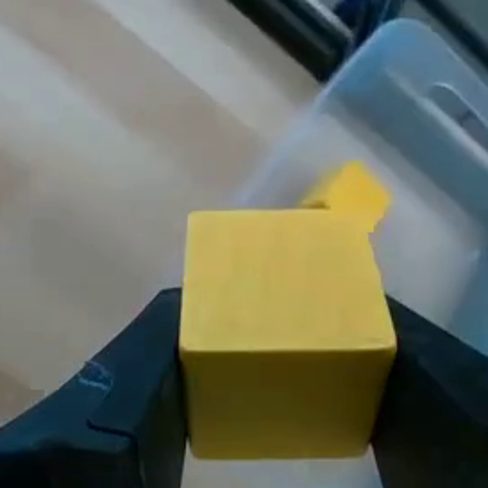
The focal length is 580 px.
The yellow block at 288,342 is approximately 3.0 cm in width.
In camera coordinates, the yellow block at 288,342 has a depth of 8.0 cm.
